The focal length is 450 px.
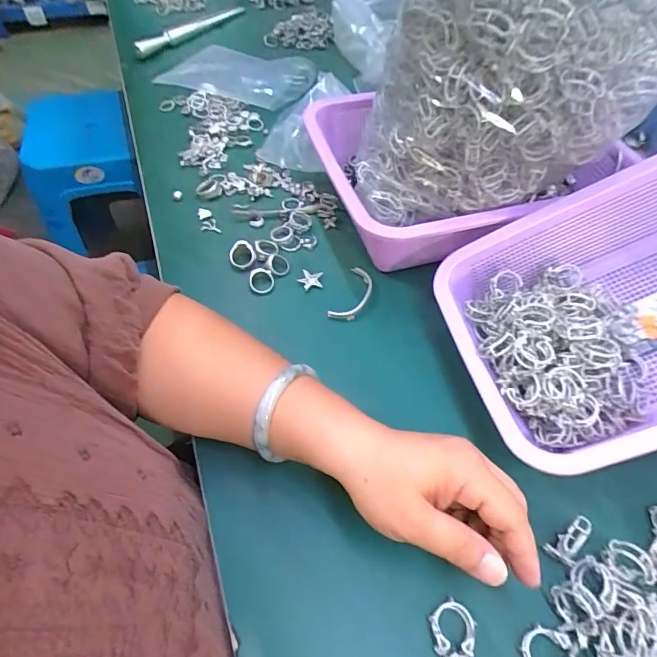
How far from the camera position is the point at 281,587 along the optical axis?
0.286 meters

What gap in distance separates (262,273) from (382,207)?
127 millimetres

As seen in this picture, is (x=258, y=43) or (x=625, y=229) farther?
(x=258, y=43)

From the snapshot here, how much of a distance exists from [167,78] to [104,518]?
2.002ft

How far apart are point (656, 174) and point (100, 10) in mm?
2403

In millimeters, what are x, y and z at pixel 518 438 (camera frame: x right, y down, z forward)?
(126, 73, 296)

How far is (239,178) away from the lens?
0.505 meters

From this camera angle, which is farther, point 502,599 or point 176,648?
point 502,599

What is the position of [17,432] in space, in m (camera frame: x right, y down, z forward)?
(-0.129, 0.043, 0.186)

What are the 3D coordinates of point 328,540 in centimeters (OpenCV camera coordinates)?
(0.0, 14.3, 30.4)

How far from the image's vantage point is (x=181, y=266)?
1.429 ft

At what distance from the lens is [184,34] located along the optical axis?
2.269ft

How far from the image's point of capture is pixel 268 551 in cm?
29.7

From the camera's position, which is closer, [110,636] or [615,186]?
[110,636]

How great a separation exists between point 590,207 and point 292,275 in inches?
10.14

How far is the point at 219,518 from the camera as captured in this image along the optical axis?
303 millimetres

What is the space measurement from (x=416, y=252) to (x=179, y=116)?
385 mm

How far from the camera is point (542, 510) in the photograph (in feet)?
1.069

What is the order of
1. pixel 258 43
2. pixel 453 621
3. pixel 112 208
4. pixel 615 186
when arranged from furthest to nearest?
pixel 112 208 > pixel 258 43 > pixel 615 186 > pixel 453 621

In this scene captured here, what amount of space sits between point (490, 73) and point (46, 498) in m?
0.348

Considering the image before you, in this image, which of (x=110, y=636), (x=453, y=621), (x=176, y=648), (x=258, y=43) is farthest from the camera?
(x=258, y=43)

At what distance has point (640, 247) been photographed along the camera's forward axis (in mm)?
381

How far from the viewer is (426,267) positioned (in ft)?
1.471
